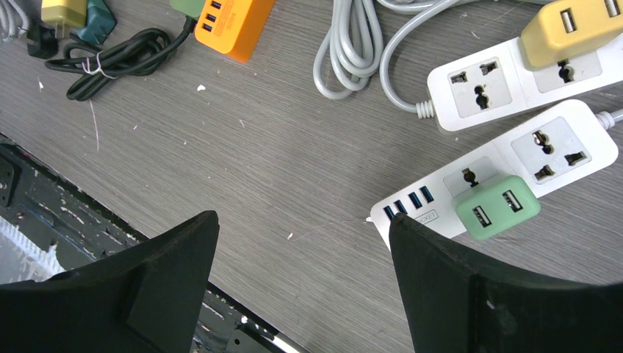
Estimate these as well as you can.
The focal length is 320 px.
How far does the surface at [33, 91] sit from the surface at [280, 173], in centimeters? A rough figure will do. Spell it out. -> forty-one centimetres
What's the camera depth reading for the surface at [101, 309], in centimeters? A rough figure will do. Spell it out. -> seven centimetres
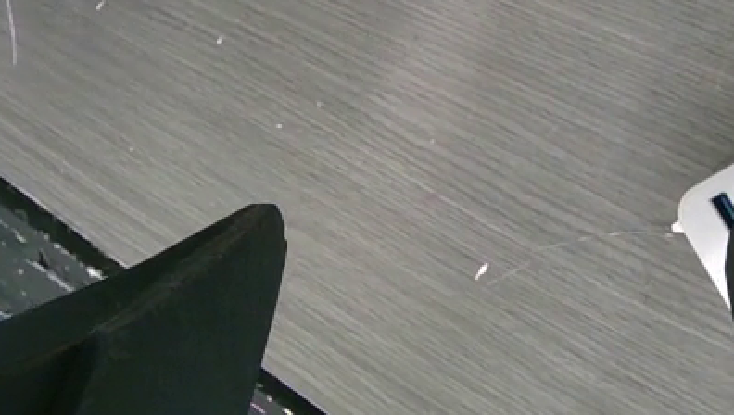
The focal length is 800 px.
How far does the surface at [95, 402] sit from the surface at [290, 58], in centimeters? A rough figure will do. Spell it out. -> twenty-seven centimetres
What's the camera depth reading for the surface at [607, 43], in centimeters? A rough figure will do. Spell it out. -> twenty-seven centimetres
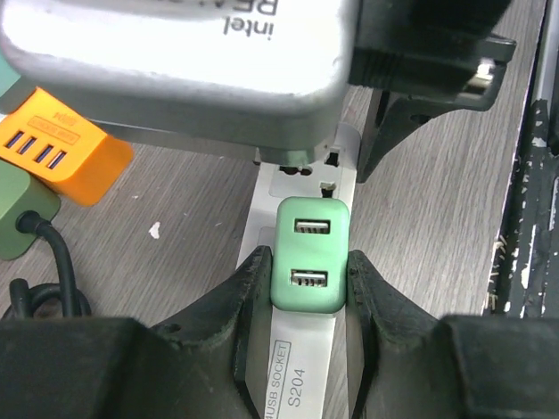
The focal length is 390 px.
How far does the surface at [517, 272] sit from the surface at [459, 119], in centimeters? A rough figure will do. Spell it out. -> eleven centimetres
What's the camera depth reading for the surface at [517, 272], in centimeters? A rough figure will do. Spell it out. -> twenty-one centimetres
